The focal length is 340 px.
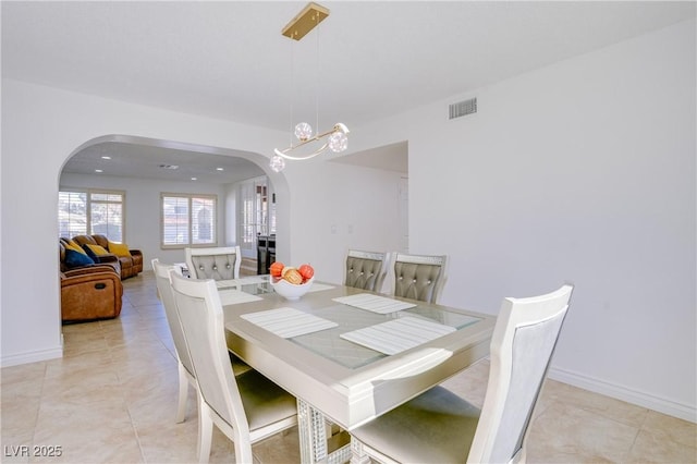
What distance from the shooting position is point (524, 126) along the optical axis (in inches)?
112

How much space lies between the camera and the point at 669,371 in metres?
2.18

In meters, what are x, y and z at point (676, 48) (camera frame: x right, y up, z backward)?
(2.05, 1.15, -2.14)

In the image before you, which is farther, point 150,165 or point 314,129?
point 150,165

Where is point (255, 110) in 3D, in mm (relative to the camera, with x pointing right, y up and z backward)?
(-998, 1301, -3674)

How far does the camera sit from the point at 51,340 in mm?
3080

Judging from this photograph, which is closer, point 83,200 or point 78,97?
point 78,97

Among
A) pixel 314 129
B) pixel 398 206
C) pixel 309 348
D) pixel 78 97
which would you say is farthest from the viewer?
pixel 398 206

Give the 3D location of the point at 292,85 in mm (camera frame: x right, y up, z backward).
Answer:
(-496, 1295, -3031)

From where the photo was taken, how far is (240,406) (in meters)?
1.25

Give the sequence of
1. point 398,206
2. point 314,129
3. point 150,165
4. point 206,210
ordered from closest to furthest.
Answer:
point 314,129 < point 398,206 < point 150,165 < point 206,210

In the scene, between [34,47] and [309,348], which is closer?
[309,348]

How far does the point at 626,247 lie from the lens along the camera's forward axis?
91.8 inches

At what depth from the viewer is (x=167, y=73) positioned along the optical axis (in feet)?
9.05

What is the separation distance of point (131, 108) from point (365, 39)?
2.55 meters

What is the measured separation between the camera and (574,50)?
2.46m

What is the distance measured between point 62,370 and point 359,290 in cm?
256

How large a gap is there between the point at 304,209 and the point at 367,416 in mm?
3877

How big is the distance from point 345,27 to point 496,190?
6.01 feet

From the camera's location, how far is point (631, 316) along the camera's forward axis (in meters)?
2.32

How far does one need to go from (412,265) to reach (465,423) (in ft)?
4.19

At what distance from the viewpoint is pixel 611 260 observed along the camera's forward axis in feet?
7.88

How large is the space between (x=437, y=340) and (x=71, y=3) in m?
2.60
